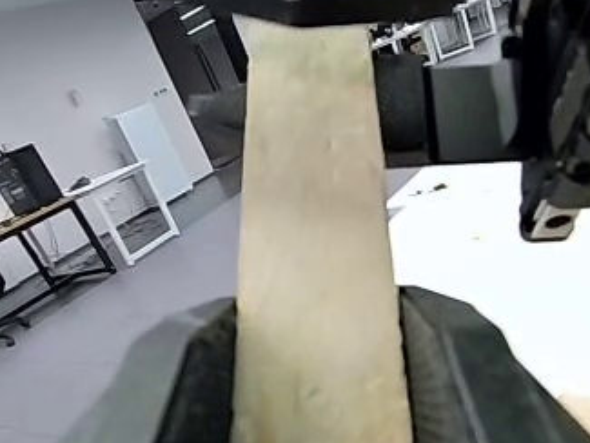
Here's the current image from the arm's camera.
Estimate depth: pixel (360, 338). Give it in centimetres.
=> I'd estimate 8.4 centimetres.
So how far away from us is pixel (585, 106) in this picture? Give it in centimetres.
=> It's about 10.6 centimetres away.
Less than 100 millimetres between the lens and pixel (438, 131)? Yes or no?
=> No
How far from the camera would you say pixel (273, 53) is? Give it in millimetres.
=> Close to 123 millimetres.
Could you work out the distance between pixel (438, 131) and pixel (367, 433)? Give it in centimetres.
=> It comes to 10.0 centimetres.
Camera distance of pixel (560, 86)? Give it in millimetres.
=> About 117 millimetres from the camera.
